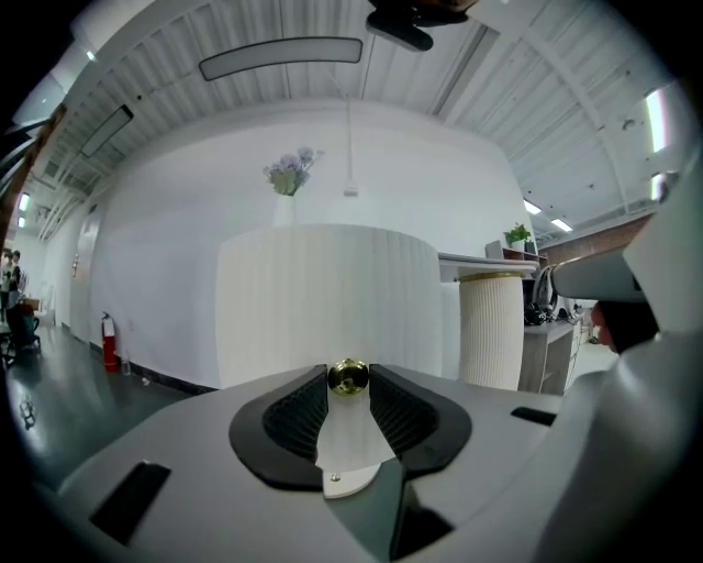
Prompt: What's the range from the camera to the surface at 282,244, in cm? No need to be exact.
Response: 12

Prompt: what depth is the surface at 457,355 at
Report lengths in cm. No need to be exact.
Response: 91

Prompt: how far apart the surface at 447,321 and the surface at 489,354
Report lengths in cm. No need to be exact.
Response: 42

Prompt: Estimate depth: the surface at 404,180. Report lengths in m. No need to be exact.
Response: 1.05

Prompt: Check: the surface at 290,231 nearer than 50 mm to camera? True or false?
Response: false

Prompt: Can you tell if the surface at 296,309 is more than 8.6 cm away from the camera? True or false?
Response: true

